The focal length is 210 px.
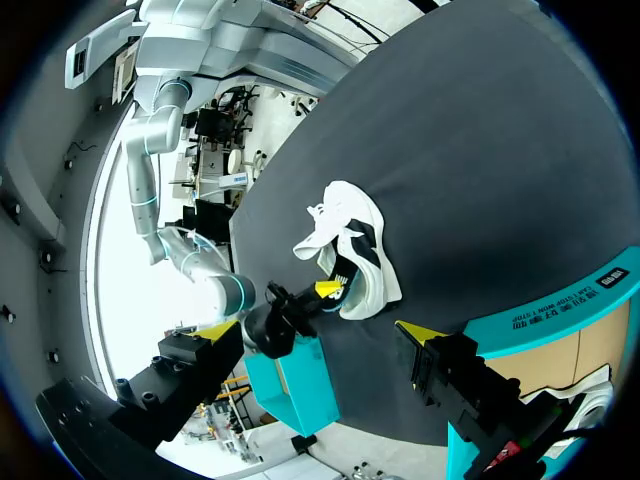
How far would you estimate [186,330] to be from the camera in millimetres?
2211

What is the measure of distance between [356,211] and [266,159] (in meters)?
2.45

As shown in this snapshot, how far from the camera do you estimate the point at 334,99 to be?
0.49 metres

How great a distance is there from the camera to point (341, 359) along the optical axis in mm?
499

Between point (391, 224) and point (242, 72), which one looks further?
point (242, 72)

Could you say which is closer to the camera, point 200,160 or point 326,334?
point 326,334

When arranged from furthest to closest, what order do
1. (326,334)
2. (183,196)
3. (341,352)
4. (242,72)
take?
1. (183,196)
2. (242,72)
3. (326,334)
4. (341,352)

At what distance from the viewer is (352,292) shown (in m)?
0.37

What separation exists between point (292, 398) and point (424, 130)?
68.4 centimetres

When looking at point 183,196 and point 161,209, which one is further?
point 183,196

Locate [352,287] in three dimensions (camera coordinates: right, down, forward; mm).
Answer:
(62, 77, 373)

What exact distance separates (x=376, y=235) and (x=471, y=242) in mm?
180

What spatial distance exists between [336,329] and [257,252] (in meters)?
0.51

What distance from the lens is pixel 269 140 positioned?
2.46m

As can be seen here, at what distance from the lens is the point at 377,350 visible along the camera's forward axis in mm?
414

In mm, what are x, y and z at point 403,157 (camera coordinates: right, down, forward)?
(165, -169, 360)

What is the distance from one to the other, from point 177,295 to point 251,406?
212.3cm

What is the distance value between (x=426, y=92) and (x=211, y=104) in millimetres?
4121

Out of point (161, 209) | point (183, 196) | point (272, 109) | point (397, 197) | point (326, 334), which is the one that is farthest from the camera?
point (183, 196)

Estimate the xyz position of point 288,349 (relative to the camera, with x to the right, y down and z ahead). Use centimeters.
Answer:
(-4.8, 16.9, 31.1)

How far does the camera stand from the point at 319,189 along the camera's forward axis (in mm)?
553

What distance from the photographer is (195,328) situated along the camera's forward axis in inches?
91.24

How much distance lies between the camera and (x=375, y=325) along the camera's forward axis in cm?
42.0
